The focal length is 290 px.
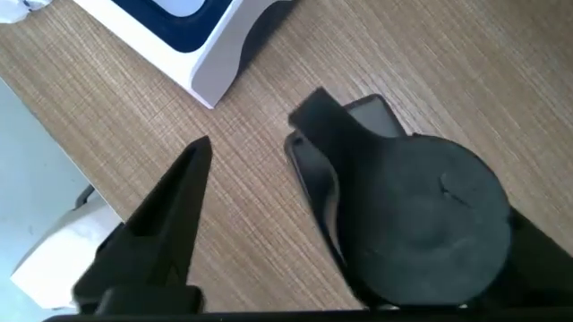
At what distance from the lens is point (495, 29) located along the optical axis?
0.161 m

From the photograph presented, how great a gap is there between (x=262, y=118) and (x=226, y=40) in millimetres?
57

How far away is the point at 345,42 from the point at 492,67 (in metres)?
0.083

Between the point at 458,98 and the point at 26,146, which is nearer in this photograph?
the point at 458,98

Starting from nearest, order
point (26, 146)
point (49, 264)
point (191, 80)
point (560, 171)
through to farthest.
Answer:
point (191, 80) < point (560, 171) < point (49, 264) < point (26, 146)

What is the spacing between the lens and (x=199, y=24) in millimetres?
115

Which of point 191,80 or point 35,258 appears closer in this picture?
point 191,80

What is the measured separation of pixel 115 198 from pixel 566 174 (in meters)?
0.260

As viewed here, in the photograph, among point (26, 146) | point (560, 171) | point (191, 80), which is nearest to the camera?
point (191, 80)

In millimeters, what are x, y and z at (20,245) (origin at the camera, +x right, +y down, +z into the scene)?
(-889, 287, 966)

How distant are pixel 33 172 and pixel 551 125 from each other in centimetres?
127.4

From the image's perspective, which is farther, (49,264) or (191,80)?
(49,264)

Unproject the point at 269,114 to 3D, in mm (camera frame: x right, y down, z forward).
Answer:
(-9, -26, 170)

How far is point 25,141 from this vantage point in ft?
3.157

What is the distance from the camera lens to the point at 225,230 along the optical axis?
0.173 meters

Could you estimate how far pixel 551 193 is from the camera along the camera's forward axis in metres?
0.159

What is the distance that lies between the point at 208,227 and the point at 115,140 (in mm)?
78

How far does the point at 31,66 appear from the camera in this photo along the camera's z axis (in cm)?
18.1

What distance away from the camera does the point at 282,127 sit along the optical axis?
17.0 centimetres

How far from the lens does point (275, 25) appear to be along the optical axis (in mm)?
169

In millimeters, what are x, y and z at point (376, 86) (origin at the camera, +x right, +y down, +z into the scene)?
(52, -42, 166)

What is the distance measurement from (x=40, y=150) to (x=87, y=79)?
104.3cm

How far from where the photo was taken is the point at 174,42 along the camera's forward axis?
116 millimetres
